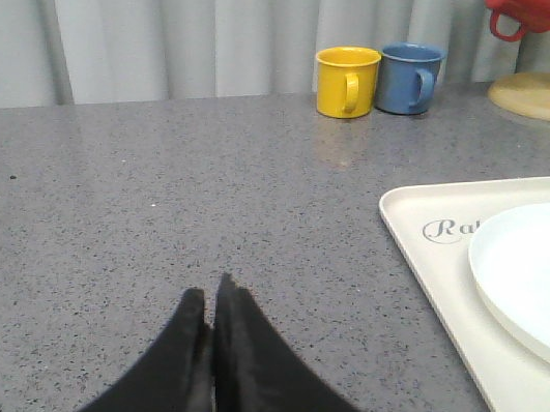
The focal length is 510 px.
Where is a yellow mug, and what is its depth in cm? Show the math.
Location: (346, 68)
Edge pixels: (318, 82), (375, 82)
Size in pixels = 375 - 318 = 57 px
True size ≈ 6.6 cm
Depth = focal length × true size / size in pixels = 510 × 6.6 / 57 = 59.1 cm
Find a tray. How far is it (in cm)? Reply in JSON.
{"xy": [431, 221], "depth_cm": 42.4}
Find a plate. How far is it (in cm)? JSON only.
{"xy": [510, 246], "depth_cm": 37.8}
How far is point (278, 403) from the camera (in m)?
0.07
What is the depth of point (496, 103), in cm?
64.0
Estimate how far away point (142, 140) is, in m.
0.60
